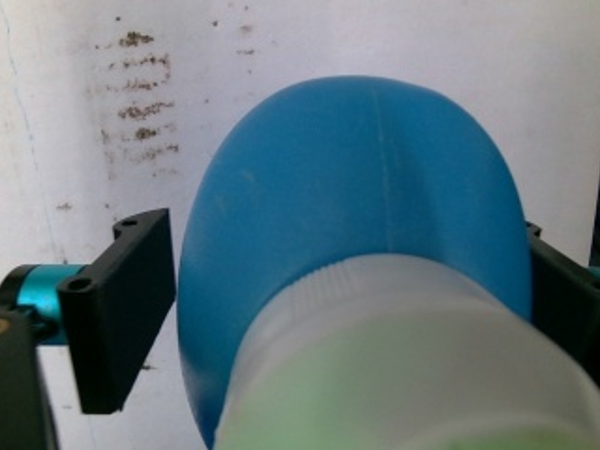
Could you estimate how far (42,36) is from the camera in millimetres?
192

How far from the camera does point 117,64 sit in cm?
19.7

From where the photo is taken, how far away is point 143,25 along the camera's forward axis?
0.19m

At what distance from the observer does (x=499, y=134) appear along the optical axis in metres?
0.22

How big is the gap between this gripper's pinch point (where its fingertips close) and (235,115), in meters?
0.12

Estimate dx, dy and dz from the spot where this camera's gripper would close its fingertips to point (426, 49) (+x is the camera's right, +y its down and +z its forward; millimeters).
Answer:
(57, -89, 92)

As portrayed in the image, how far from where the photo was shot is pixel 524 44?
206mm

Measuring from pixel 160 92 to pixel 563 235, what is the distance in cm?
23.0

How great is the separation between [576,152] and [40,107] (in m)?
0.28

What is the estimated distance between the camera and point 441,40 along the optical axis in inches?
8.01

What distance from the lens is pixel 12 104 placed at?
0.652 feet

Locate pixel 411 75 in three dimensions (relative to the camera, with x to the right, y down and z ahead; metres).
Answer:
(0.056, -0.075, 0.206)

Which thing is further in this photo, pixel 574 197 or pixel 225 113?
pixel 574 197

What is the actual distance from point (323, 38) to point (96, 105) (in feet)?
0.39

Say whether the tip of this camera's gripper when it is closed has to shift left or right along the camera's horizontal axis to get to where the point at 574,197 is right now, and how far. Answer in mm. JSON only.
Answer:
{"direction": "right", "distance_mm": 144}

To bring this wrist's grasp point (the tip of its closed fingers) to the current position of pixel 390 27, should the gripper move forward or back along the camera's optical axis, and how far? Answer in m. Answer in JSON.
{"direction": "forward", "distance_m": 0.089}

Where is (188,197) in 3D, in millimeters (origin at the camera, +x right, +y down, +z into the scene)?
(-60, -14, 215)

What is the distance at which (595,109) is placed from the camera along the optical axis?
216mm

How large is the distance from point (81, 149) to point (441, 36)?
0.626 ft

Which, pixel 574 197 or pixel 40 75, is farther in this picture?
pixel 574 197

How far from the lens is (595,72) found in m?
0.21

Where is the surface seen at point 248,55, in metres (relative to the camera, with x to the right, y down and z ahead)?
(-0.026, -0.084, 0.200)

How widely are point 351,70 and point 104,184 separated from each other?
141 millimetres

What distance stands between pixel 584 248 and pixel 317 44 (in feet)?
0.60
